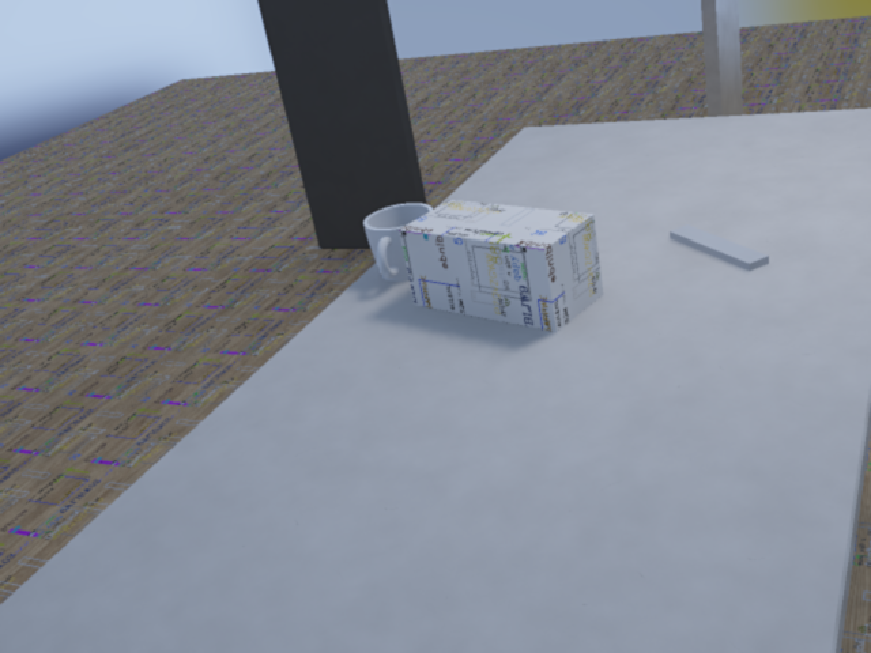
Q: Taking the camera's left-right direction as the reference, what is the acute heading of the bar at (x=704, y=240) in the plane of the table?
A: ~65°.
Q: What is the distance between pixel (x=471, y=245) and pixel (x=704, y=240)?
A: ~257 mm.
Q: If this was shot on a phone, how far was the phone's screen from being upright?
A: ~26°.
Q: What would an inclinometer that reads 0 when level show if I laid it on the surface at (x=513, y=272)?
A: ~90°.
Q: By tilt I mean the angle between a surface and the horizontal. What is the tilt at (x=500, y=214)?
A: ~0°.
